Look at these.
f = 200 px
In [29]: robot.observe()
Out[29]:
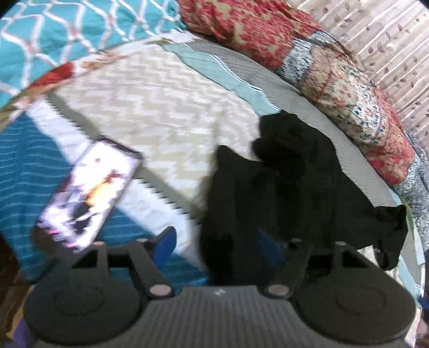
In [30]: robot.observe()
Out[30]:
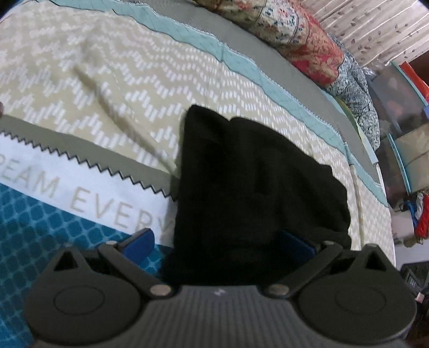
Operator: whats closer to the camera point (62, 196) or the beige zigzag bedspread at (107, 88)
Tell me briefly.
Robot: Point (62, 196) is nearer the lens.
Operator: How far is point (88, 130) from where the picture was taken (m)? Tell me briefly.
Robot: About 0.136 metres from the camera.
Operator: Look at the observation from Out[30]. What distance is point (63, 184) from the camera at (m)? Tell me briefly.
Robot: Somewhere near 0.112 metres.
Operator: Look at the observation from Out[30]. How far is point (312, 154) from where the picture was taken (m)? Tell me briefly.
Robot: I'd say 0.362 metres.
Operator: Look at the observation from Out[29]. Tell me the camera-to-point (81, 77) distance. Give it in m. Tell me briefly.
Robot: Looks like 0.241 metres.
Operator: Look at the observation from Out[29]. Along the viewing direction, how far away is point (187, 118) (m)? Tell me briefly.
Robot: I'd say 0.290 metres.
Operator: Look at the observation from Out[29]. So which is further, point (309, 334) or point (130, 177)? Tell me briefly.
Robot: It's point (130, 177).
